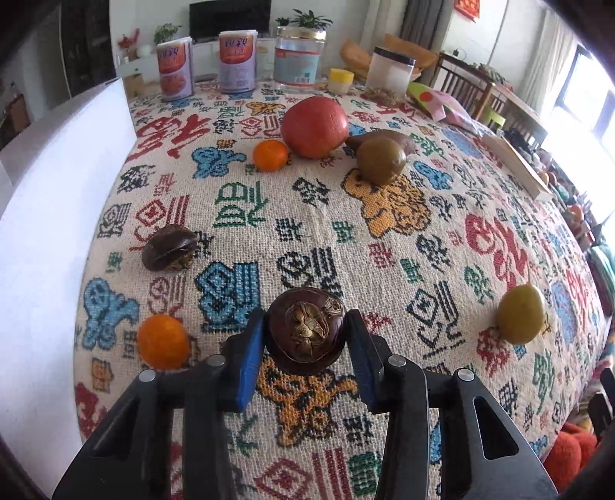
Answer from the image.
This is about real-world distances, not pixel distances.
The segment joining the spot at (162, 337) and the spot at (132, 100) has a length of 541 mm.
Measured from the camera, the closer of the spot at (162, 337) and the spot at (132, 100) is the spot at (162, 337).
From the lens, the spot at (394, 167) is about 199 mm away.
The estimated depth of the spot at (491, 311) from the camera is 161 mm.
The distance from the spot at (491, 311) to the spot at (483, 331) is 25 mm.
